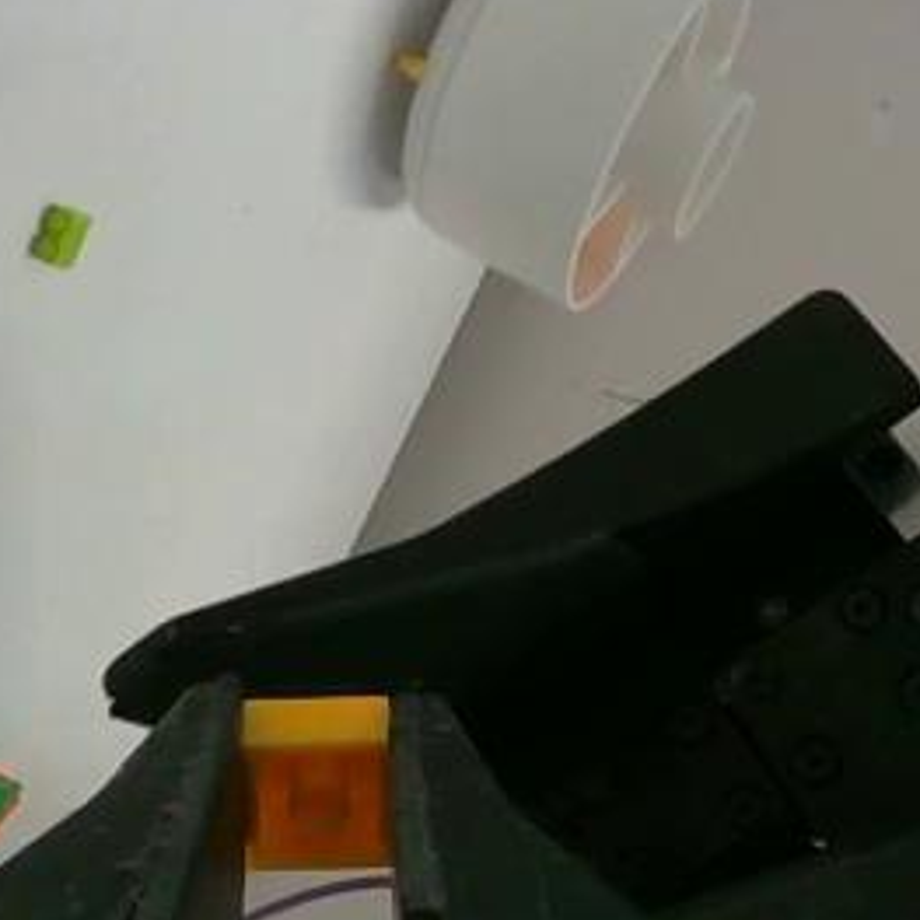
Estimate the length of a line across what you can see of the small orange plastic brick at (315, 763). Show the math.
True size ~ 1.8 cm
Endpoints: (314, 701), (318, 869)
Size in the image = sqrt((318 - 314)**2 + (869 - 701)**2) = 168 px
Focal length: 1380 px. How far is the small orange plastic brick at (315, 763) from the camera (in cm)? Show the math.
Distance = focal length * true size / size in the image = 1380 * 1.8 / 168 = 14.8 cm
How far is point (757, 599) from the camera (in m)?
0.21
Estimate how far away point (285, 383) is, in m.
0.59
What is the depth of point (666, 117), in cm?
52.0
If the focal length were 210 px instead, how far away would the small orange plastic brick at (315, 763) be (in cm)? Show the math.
Distance = focal length * true size / size in the image = 210 * 1.8 / 168 = 2.2 cm
